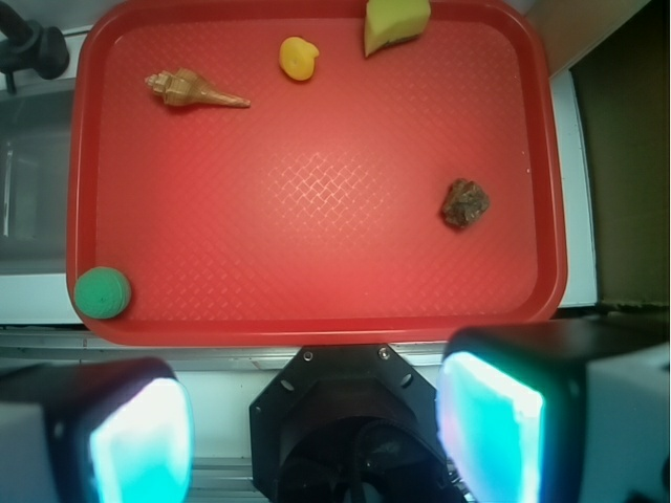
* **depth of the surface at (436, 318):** 30.0 centimeters
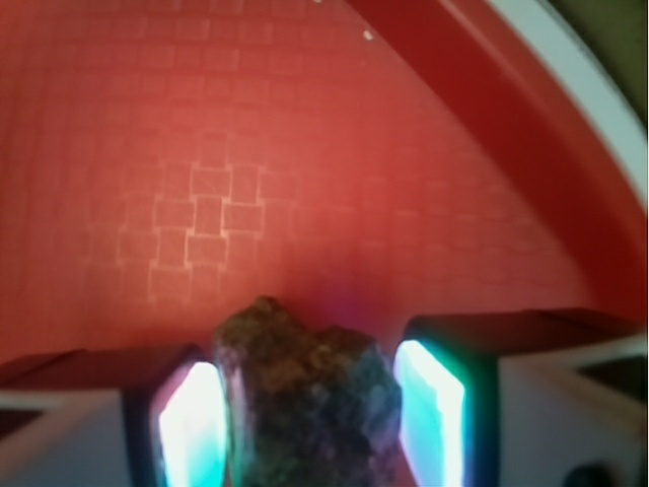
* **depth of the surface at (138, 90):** 10.6 centimeters
